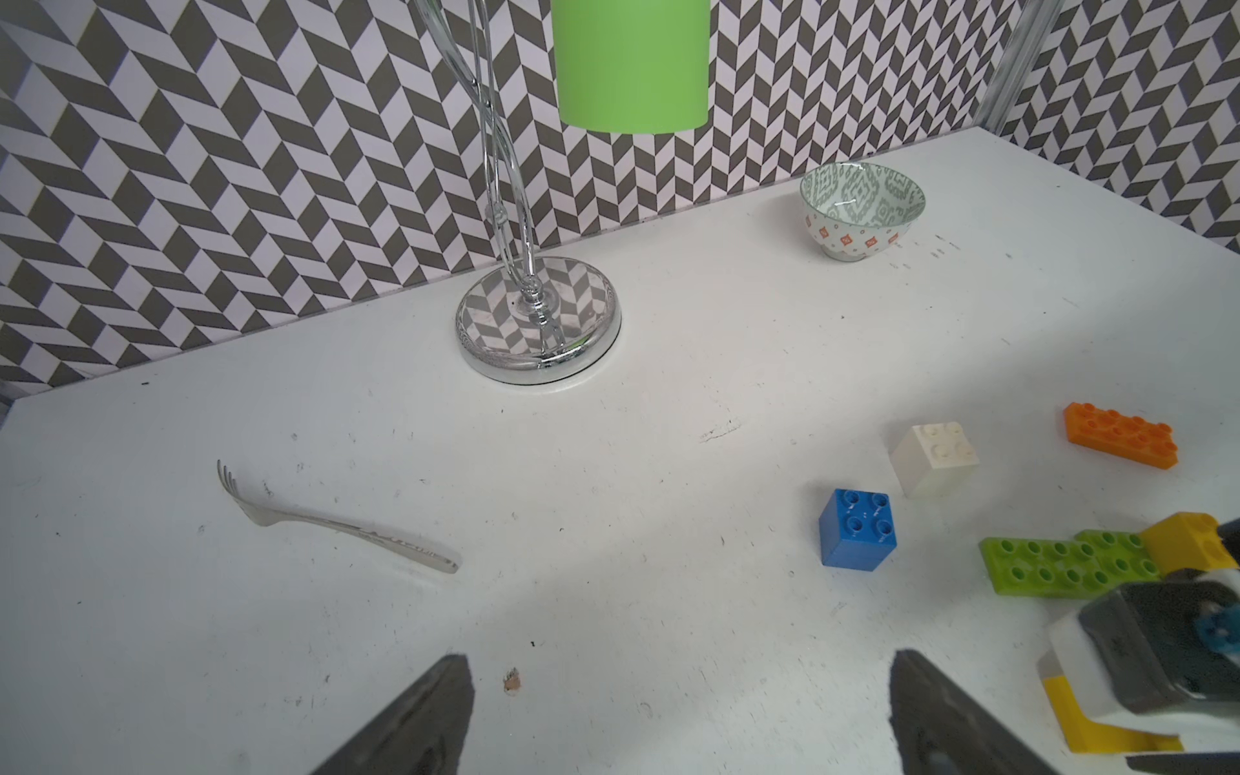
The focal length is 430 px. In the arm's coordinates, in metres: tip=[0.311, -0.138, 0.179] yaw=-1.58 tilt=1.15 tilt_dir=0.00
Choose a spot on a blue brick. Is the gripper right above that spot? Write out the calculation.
Blue brick: at (854, 523)
Where the gripper would land: (660, 732)
Gap right in the image ≈ 0.112 m
Gap up in the image ≈ 0.090 m
Image right, in the arm's axes = (cos(yaw), sin(yaw)) = (cos(-1.58), sin(-1.58)) = (-0.009, -1.000)
Image up, in the arm's axes = (-sin(yaw), cos(yaw)) = (1.000, -0.009)
Move = gap right × image right + gap up × image up = 0.112 × (-0.009, -1.000) + 0.090 × (1.000, -0.009) = (0.089, -0.113) m
New position = tip + move = (0.311, -0.138) + (0.089, -0.113) = (0.400, -0.251) m
Length of the move = √(0.089² + (-0.113)²) = 0.144 m
Lined up (within 0.02 m)? 0.144 ≥ 0.02, so no
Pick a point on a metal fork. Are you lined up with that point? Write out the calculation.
Metal fork: at (265, 518)
Where the gripper would land: (660, 732)
Gap right in the image ≈ -0.260 m
Gap up in the image ≈ 0.108 m
Image right, in the arm's axes = (cos(yaw), sin(yaw)) = (cos(-1.58), sin(-1.58)) = (-0.009, -1.000)
Image up, in the arm's axes = (-sin(yaw), cos(yaw)) = (1.000, -0.009)
Move = gap right × image right + gap up × image up = -0.260 × (-0.009, -1.000) + 0.108 × (1.000, -0.009) = (0.110, 0.259) m
New position = tip + move = (0.311, -0.138) + (0.110, 0.259) = (0.421, 0.121) m
Length of the move = √(0.110² + 0.259²) = 0.281 m
Lined up (within 0.02 m)? 0.281 ≥ 0.02, so no
